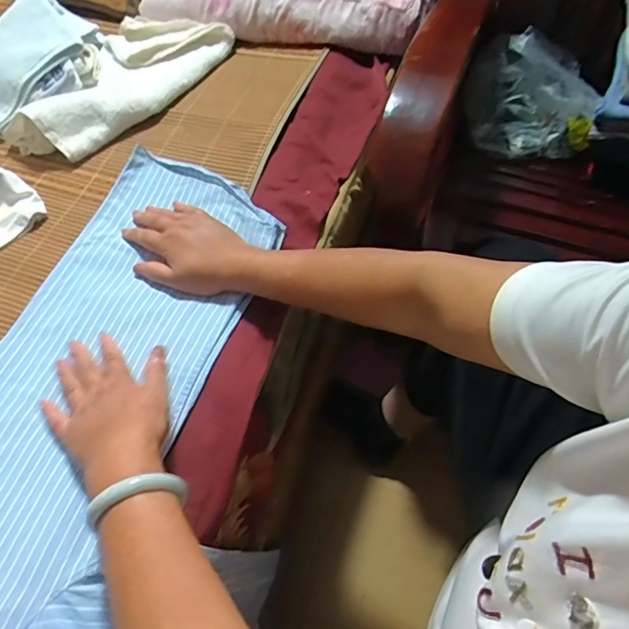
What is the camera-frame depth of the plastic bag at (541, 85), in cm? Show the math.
Opposite edges: (462, 98), (603, 98)
Physical size parallel to the image plane ≈ 23.6 cm
Size in pixels = 603 − 462 = 141 px
Focal length ≈ 490 px
Depth = focal length × physical size ÷ size in pixels = 490 × 23.6 ÷ 141 = 82.0 cm
